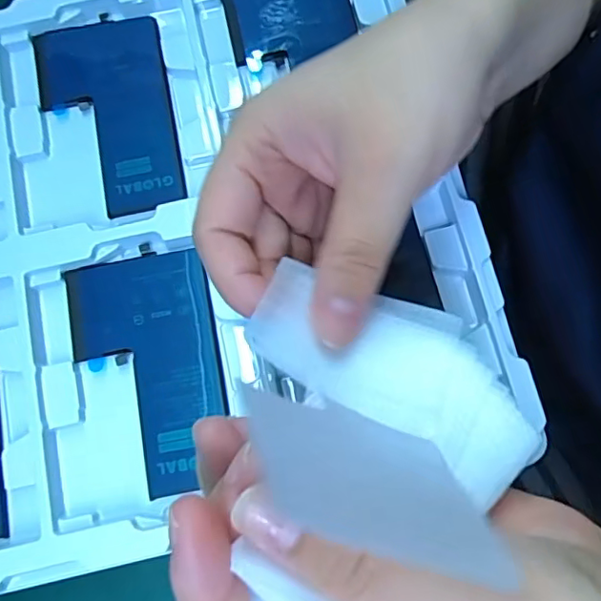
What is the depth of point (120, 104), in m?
0.283
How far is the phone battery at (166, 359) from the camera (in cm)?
25.4
